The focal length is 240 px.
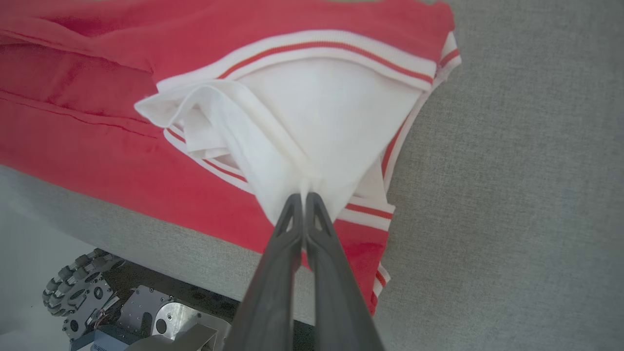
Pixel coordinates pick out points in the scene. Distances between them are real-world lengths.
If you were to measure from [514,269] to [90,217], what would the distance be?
0.331 meters

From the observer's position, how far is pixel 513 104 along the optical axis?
13.9 cm

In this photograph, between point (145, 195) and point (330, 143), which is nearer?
point (330, 143)

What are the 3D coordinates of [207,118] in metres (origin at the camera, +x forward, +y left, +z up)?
(0.138, 0.062, 0.044)

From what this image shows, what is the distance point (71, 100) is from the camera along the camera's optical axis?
19.6cm

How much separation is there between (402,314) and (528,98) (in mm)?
157

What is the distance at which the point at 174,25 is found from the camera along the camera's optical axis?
155 mm

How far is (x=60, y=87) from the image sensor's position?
19.5 centimetres

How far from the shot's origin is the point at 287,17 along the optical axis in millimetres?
134

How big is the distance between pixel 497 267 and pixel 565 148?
82 millimetres

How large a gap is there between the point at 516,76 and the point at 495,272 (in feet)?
0.396

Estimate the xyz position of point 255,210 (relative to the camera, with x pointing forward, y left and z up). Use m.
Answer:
(0.173, 0.042, -0.012)

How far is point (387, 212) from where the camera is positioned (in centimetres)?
14.5

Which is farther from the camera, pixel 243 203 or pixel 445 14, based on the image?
pixel 243 203

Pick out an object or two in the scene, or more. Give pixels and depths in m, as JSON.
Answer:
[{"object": "white cloth", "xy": [312, 126], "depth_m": 0.129}]

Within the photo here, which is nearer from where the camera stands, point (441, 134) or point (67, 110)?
point (441, 134)

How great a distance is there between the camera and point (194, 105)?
137 mm

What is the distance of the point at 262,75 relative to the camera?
13.5 cm
